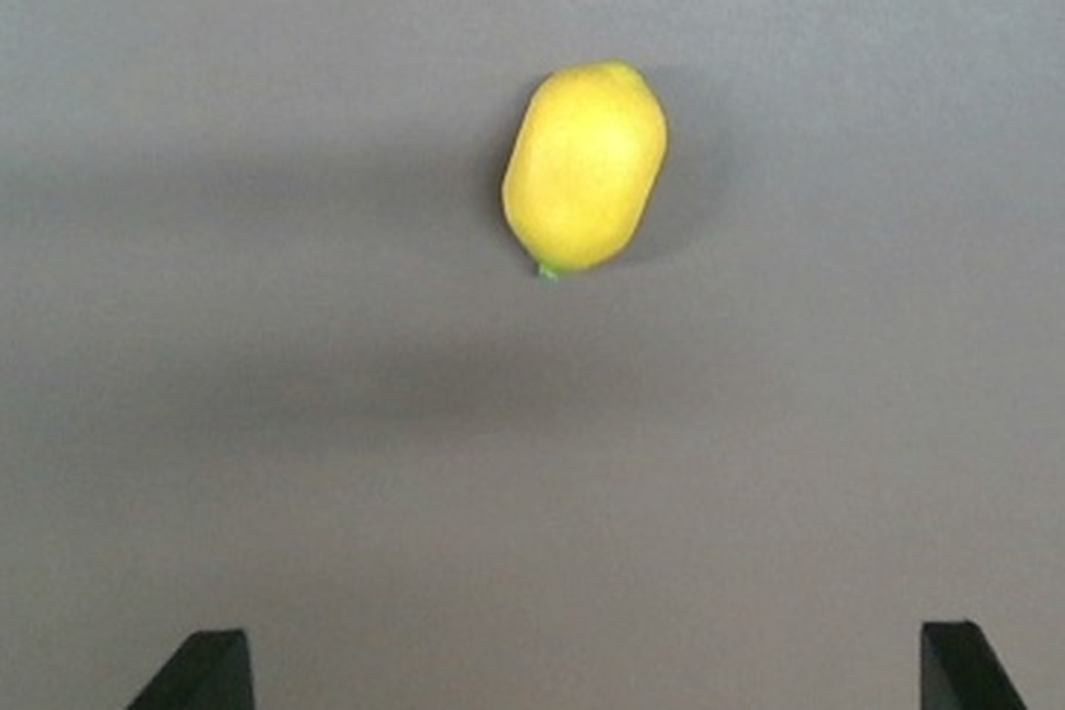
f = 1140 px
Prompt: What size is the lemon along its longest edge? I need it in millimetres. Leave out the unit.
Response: 91

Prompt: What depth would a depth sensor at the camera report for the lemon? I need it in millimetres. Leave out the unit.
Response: 442

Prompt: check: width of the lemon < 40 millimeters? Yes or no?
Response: no

